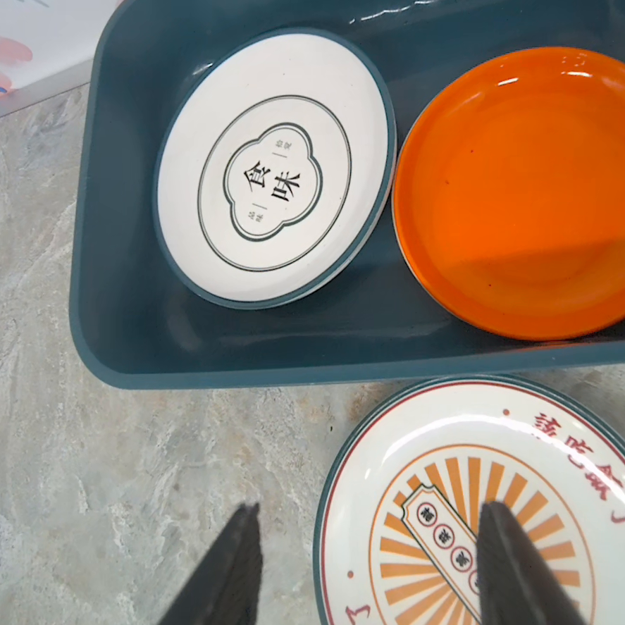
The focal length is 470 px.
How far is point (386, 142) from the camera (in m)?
0.279
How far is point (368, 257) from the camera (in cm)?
29.7
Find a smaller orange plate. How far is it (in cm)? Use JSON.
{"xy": [546, 192], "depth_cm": 25.7}
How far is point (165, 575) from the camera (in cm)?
30.4
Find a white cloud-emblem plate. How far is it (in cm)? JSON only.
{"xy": [273, 171], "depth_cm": 31.6}
